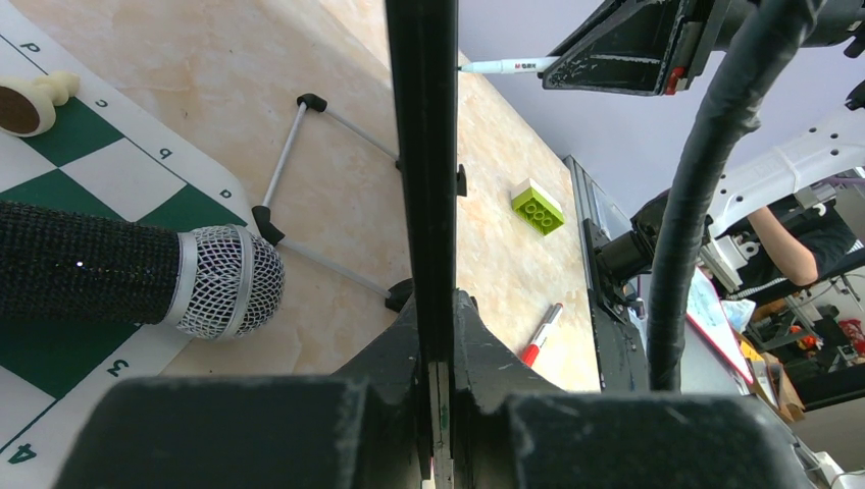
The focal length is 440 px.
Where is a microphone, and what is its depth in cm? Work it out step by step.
Location: (91, 269)
Edges: (134, 322), (143, 226)
Size in pixels = sqrt((143 - 134)**2 + (322 - 226)**2) = 96 px
True size ~ 3.6 cm
Distance = focal length * true size / size in pixels = 440 * 3.6 / 96 = 16.5 cm
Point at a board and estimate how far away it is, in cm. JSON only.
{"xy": [109, 167], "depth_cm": 21.1}
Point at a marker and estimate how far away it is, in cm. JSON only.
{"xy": [523, 65], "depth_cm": 32.1}
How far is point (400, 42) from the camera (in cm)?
4.9
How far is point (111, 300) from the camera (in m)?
0.157
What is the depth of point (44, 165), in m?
0.192
